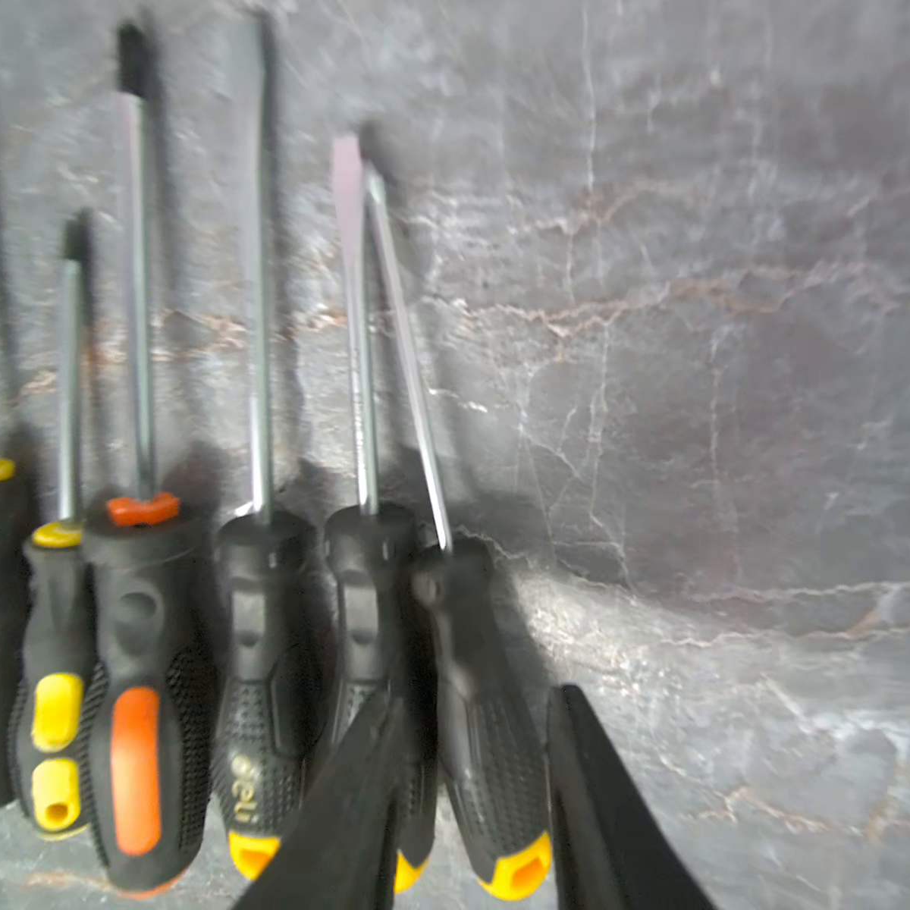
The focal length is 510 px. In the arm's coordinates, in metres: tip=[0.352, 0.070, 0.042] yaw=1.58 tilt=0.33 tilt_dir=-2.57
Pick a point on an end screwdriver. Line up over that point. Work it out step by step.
End screwdriver: at (462, 616)
Going straight down, the gripper lands at: (488, 669)
Error right in the picture: about -0.006 m
Error up in the picture: about 0.011 m
Picture right, in the arm's axes = (cos(yaw), sin(yaw)) = (cos(1.58), sin(1.58)) = (-0.009, 1.000)
Picture up, in the arm's axes = (-sin(yaw), cos(yaw)) = (-1.000, -0.009)
Move = error right * picture right + error up * picture up = -0.006 * (-0.009, 1.000) + 0.011 * (-1.000, -0.009) = (-0.011, -0.006) m
Target = tip + move = (0.352, 0.070) + (-0.011, -0.006) = (0.341, 0.064) m
Length of the move = sqrt((-0.011)^2 + (-0.006)^2) = 0.013 m
Already lined up (within 0.02 m)? 0.013 < 0.02, so yes
